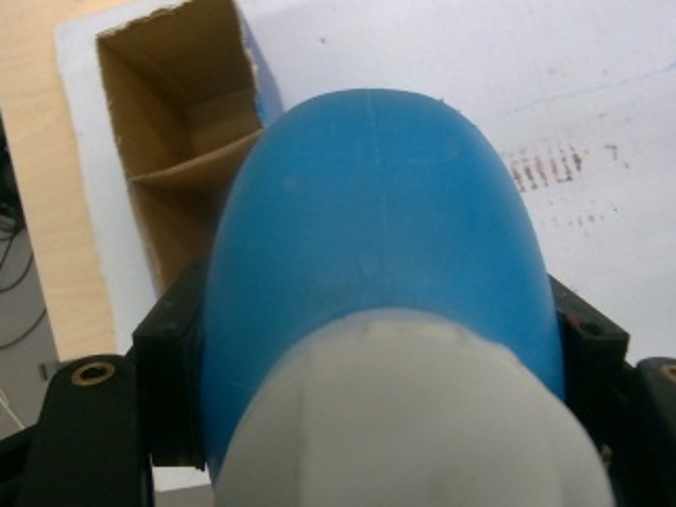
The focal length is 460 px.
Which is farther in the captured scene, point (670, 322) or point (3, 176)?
point (3, 176)

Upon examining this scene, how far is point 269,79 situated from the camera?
38.0cm

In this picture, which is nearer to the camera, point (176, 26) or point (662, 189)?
point (176, 26)

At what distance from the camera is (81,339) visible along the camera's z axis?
49.4cm

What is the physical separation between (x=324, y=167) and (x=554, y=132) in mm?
425

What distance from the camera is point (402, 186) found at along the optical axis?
7.9 centimetres

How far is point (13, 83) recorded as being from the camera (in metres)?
0.484

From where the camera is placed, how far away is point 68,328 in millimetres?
495

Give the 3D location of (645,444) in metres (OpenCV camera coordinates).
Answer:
(0.043, 0.027, 0.067)

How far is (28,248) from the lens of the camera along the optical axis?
1165mm

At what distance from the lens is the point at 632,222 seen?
1.436ft

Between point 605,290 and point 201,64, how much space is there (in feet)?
1.364

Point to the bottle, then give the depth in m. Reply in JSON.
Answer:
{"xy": [372, 231], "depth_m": 0.074}

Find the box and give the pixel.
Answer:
(170, 159)

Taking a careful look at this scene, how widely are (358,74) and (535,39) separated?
168mm

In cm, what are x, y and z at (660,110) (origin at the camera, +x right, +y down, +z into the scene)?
(29.4, -13.0, 43.3)

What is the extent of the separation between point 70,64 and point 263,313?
526 mm

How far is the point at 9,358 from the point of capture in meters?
1.187

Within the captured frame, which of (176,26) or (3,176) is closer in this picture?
(176,26)
